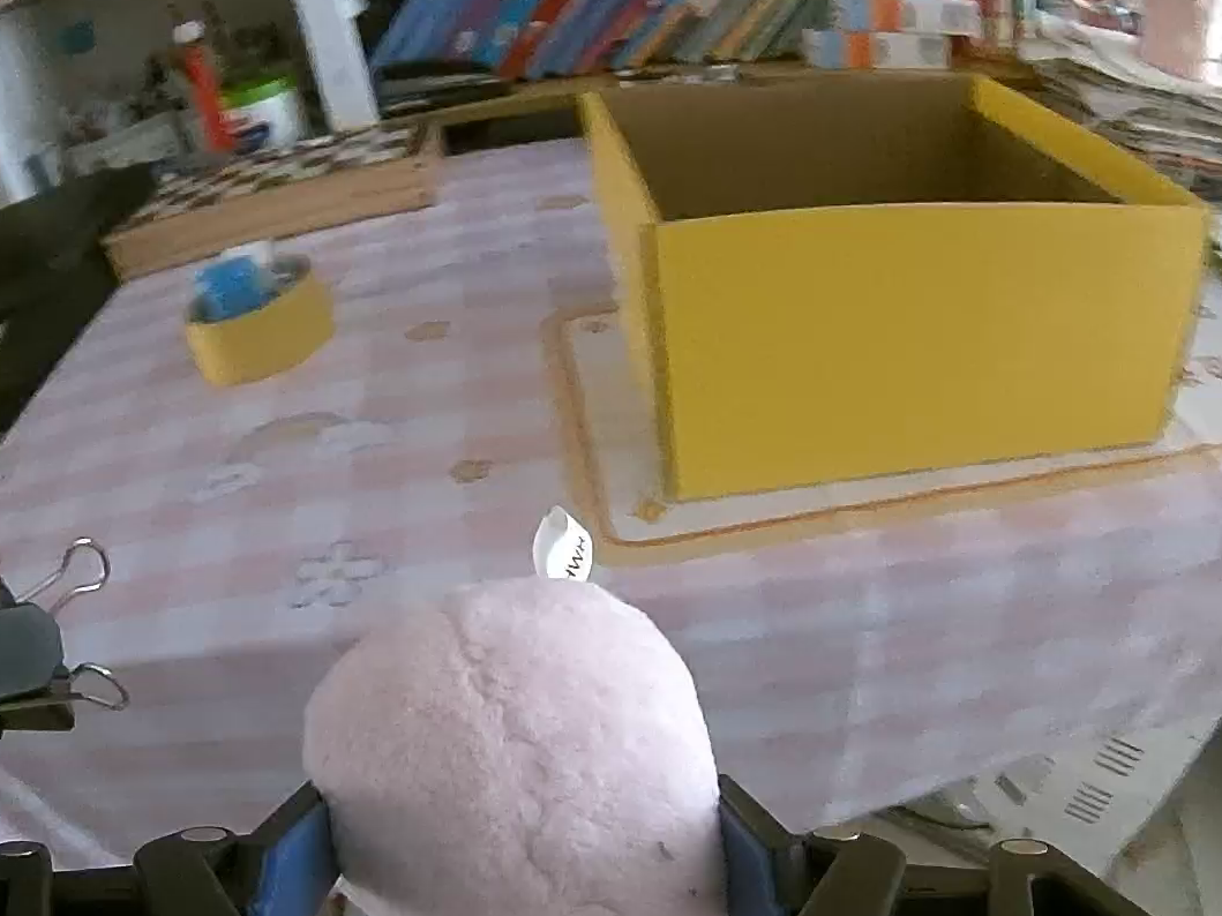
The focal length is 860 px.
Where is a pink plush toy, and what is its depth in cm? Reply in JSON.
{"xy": [519, 771], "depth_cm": 11.2}
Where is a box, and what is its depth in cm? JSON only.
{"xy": [912, 332], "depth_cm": 27.7}
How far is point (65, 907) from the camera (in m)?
0.078
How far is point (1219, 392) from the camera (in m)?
0.331
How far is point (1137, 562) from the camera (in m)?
0.297
